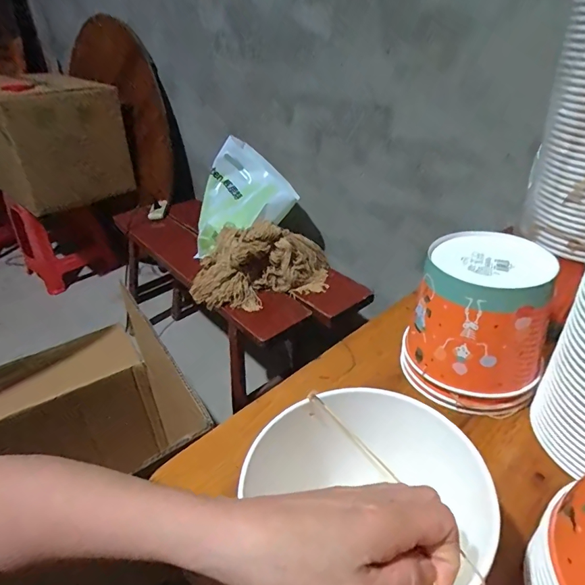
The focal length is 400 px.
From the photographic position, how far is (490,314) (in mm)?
407

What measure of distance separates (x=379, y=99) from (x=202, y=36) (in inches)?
28.72

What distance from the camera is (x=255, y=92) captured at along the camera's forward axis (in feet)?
4.64

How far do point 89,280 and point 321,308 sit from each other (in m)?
1.60

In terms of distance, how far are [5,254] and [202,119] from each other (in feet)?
5.19

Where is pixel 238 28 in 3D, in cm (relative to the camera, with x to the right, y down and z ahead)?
(-16.4, -81.0, 123.7)

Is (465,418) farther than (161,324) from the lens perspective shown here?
No

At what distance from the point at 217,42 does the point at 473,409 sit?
4.395 feet

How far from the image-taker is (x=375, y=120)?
3.205ft

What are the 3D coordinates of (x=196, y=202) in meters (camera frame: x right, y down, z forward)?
(-0.352, -0.330, 1.478)

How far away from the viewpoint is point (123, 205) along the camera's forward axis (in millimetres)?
1919

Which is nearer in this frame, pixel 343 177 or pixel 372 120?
pixel 372 120

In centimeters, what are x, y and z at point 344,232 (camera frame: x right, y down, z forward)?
(14.8, -17.1, 115.5)

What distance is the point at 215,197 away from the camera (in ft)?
4.01

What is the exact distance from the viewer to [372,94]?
3.141 feet

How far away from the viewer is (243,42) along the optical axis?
127.7 cm

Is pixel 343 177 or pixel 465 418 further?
pixel 343 177

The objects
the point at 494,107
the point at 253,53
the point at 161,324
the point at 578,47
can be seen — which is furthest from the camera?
the point at 161,324

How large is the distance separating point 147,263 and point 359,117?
4.447 feet

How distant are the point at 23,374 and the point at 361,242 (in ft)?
2.97

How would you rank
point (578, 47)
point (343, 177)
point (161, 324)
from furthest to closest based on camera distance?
point (161, 324) > point (343, 177) > point (578, 47)

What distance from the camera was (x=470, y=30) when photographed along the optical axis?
771mm

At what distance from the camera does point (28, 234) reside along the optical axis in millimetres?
1958
